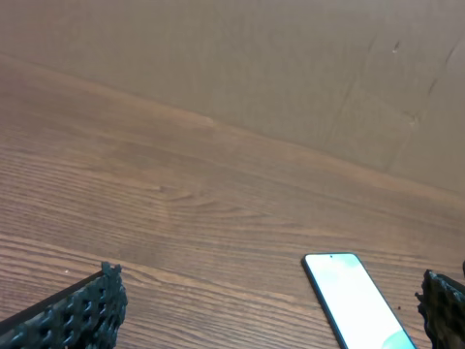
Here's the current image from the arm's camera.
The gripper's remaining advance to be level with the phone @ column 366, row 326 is 5 inches.
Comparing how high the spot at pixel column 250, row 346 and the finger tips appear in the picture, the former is lower.
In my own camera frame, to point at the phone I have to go down.
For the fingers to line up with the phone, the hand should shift 3 inches right.
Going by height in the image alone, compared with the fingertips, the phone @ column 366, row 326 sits lower.
